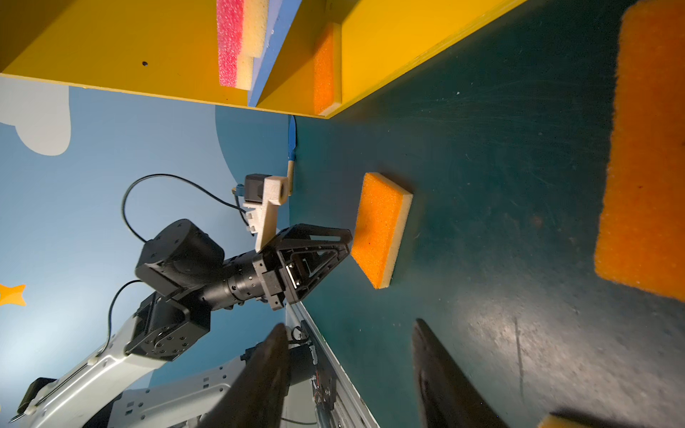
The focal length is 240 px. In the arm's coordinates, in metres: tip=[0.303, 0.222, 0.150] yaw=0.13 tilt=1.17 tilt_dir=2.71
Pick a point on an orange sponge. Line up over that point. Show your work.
Orange sponge: at (386, 199)
Going straight down, the gripper lands at: (534, 281)
Error right in the image ≈ -0.132 m
Error up in the image ≈ 0.055 m
Image right, in the arm's axes = (cos(yaw), sin(yaw)) = (cos(0.13), sin(0.13)) = (0.992, 0.130)
Image up, in the arm's axes = (-sin(yaw), cos(yaw)) = (-0.130, 0.992)
Move = error right * image right + error up * image up = -0.132 * (0.992, 0.130) + 0.055 * (-0.130, 0.992) = (-0.138, 0.037) m
New position = tip + move = (0.303, 0.222) + (-0.138, 0.037) = (0.165, 0.259) m
Length of the move = sqrt((-0.138)^2 + 0.037^2) = 0.143 m
Lined up already (within 0.02 m)? 0.143 >= 0.02, so no
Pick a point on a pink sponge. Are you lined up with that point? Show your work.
Pink sponge: at (241, 15)
Going straight down, the gripper lands at: (534, 281)
Error right in the image ≈ -0.126 m
Error up in the image ≈ 0.197 m
Image right, in the arm's axes = (cos(yaw), sin(yaw)) = (cos(0.13), sin(0.13)) = (0.992, 0.130)
Image up, in the arm's axes = (-sin(yaw), cos(yaw)) = (-0.130, 0.992)
Move = error right * image right + error up * image up = -0.126 * (0.992, 0.130) + 0.197 * (-0.130, 0.992) = (-0.151, 0.179) m
New position = tip + move = (0.303, 0.222) + (-0.151, 0.179) = (0.152, 0.401) m
Length of the move = sqrt((-0.151)^2 + 0.179^2) = 0.234 m
Lined up (within 0.02 m)? 0.234 >= 0.02, so no
